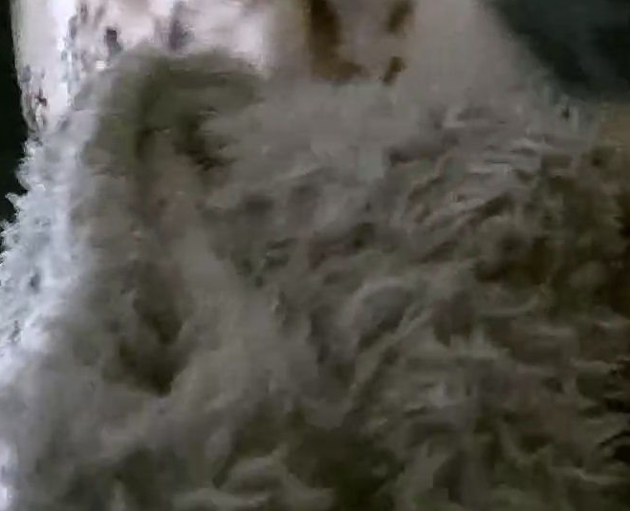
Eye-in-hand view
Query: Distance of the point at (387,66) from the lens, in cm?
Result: roughly 11.8cm
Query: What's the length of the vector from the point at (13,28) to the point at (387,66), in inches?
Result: roughly 30.8in
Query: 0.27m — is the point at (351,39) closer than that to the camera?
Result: yes
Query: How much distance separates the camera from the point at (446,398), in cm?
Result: roughly 6.4cm
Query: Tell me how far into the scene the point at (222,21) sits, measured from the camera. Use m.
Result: roughly 0.177m
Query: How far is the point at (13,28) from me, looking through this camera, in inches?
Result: roughly 27.6in
